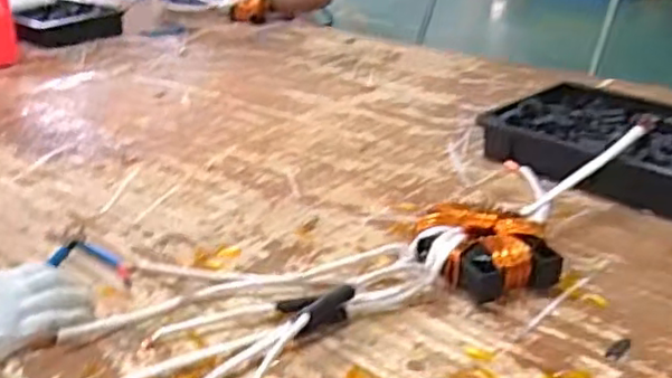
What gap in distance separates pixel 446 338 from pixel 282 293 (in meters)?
0.17

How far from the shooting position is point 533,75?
4.460 ft

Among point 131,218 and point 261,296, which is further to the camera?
point 131,218

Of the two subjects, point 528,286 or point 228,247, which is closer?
point 528,286

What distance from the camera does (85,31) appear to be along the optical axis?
171.5 cm

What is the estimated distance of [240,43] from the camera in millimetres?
1609

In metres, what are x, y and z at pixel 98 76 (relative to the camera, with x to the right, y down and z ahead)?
(-0.485, -0.229, 1.423)

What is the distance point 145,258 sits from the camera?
78.7cm

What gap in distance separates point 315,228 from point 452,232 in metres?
0.19

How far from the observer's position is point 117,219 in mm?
873

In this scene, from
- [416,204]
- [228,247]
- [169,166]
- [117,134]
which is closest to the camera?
[228,247]

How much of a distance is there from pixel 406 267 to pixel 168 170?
41.9 centimetres

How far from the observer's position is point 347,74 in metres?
1.38

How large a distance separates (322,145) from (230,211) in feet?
0.80

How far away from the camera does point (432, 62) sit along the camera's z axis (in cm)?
146.6

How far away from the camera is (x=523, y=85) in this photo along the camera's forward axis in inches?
50.84

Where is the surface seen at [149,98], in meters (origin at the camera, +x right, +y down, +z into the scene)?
(-0.343, -0.164, 1.280)

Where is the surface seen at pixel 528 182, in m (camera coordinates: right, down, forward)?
(0.254, -0.007, 0.953)

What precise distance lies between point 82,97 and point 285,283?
74.5 centimetres

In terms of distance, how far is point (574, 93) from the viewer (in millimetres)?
1130

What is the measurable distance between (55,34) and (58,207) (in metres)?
0.92

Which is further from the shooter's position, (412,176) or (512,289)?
(412,176)

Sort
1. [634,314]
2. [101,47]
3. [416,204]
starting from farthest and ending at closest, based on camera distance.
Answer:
[101,47] → [416,204] → [634,314]
